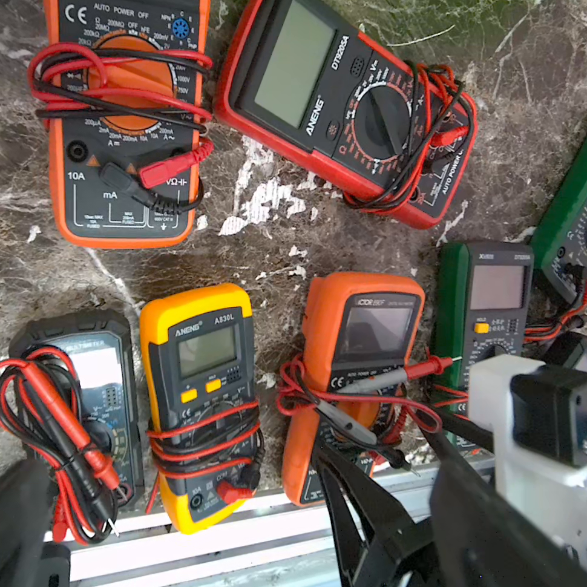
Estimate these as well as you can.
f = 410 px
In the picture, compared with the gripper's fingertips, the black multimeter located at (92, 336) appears higher.
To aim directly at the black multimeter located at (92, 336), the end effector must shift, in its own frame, down.
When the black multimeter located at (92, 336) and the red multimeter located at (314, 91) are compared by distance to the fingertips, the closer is the black multimeter.
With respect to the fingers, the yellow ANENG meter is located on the left.
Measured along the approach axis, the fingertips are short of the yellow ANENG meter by 111 mm.
